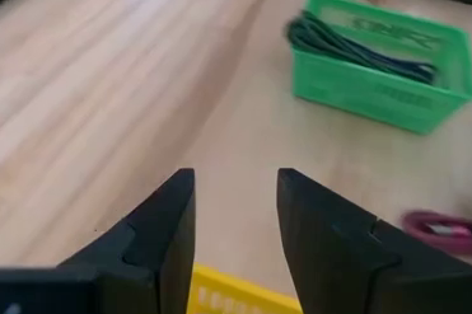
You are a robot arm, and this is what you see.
Operator: Which side should the green basket seen at column 409, row 103 be moved toward, right or left in this photo, to come in line with the gripper? Format: JSON
Robot: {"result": "left"}
Operator: To bring the yellow basket seen at column 262, row 313 to the green basket seen at column 409, row 103, is the motion to the right or to the left in the image? Format: JSON
Robot: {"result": "right"}
Operator: When the green basket seen at column 409, row 103 is moved over to the yellow basket seen at column 262, row 313, does it end up farther from the camera or closer to it? Format: JSON
Robot: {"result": "closer"}
Operator: To reach the green basket seen at column 409, row 103, which vertical direction in the picture must the yellow basket seen at column 262, row 313 travel? Format: JSON
Robot: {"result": "up"}
